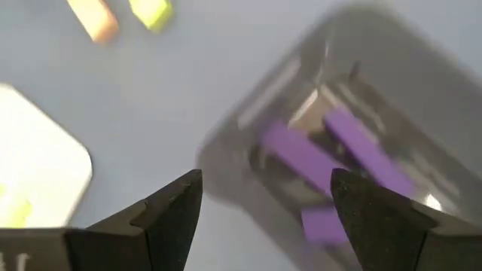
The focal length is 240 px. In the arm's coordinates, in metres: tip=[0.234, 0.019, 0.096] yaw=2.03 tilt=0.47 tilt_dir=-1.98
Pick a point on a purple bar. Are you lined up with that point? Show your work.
Purple bar: at (342, 123)
Spot straight below the gripper: (290, 158)
Gap right in the picture: about 0.038 m
Gap up in the picture: about 0.028 m
Picture right, in the arm's axes = (cos(yaw), sin(yaw)) = (cos(2.03), sin(2.03)) = (-0.443, 0.896)
Picture up, in the arm's axes = (-sin(yaw), cos(yaw)) = (-0.896, -0.443)
Move = gap right * picture right + gap up * picture up = 0.038 * (-0.443, 0.896) + 0.028 * (-0.896, -0.443) = (-0.042, 0.022) m
New position = tip + move = (0.234, 0.019) + (-0.042, 0.022) = (0.192, 0.041) m
Length of the move = sqrt((-0.042)^2 + 0.022^2) = 0.047 m
Lined up (within 0.02 m)? 0.047 >= 0.02, so no
